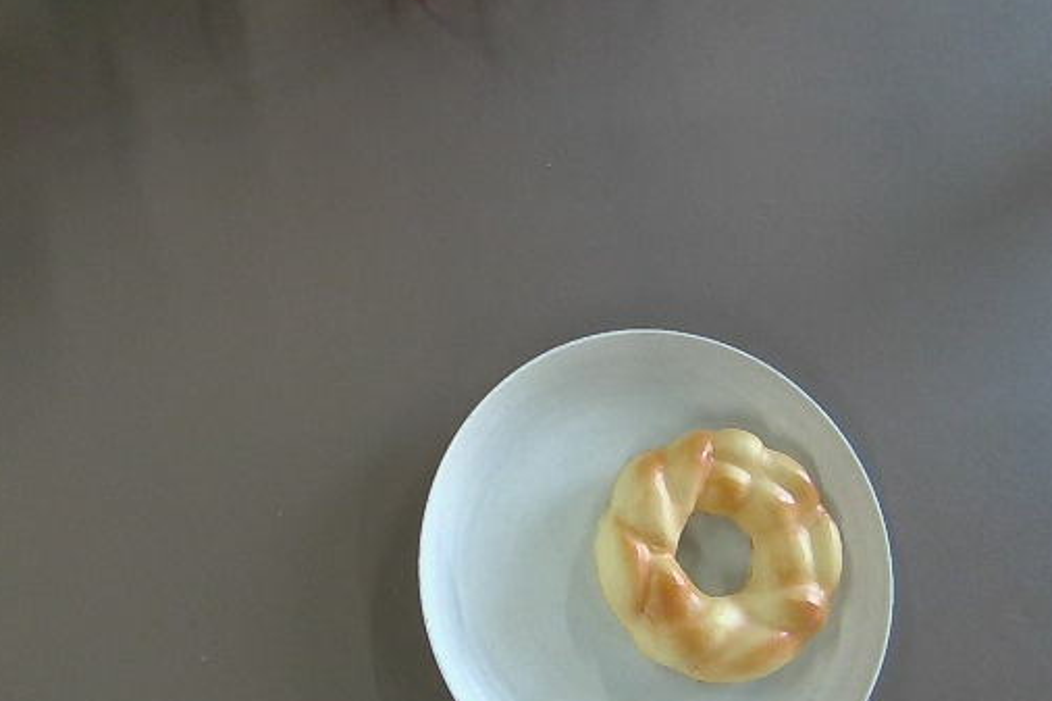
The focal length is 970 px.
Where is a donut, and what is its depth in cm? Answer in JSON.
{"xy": [734, 637], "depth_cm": 39.2}
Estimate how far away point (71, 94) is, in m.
0.426
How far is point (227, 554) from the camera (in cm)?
39.4
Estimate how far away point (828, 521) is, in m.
0.415
